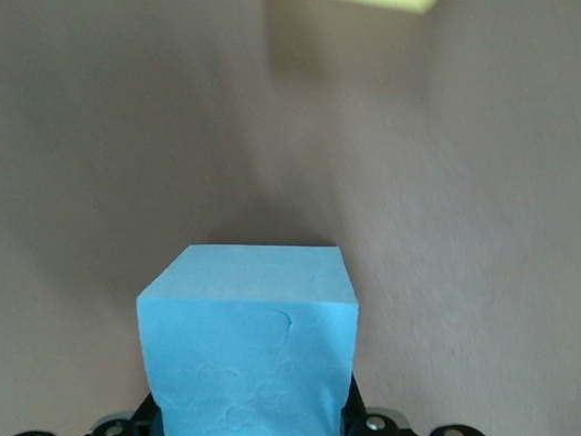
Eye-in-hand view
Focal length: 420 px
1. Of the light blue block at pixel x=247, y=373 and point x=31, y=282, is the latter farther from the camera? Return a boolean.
True
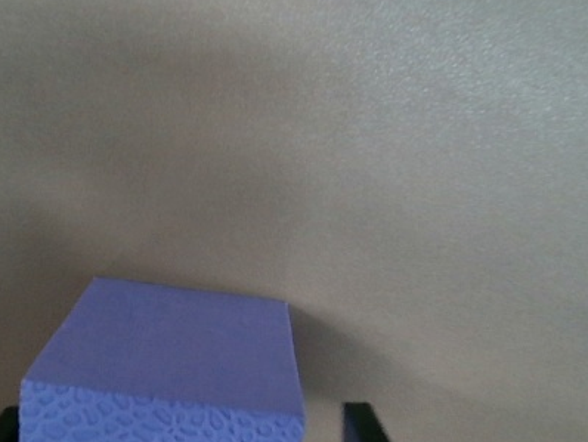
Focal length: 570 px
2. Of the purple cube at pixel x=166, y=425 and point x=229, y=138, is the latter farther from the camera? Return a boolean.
True
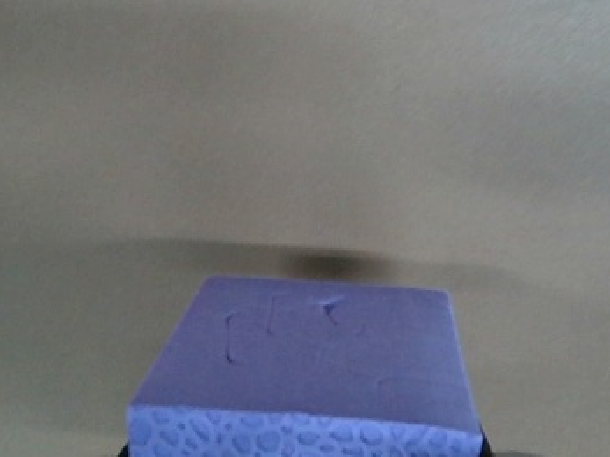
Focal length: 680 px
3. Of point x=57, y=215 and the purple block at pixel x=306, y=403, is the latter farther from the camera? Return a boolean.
False
